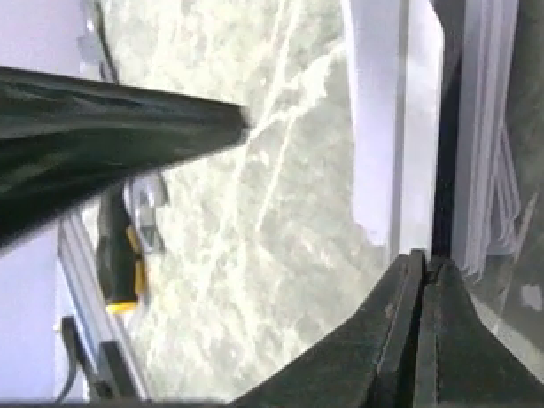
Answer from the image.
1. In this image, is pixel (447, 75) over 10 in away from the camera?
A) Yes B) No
B
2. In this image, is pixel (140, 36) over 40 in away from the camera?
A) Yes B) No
B
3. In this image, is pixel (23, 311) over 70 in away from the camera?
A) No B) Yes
A
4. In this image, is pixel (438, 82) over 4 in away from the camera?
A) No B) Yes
B
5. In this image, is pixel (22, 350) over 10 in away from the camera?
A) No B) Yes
B
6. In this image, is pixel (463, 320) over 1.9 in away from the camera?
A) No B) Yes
B
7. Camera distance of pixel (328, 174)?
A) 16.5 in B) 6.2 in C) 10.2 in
C
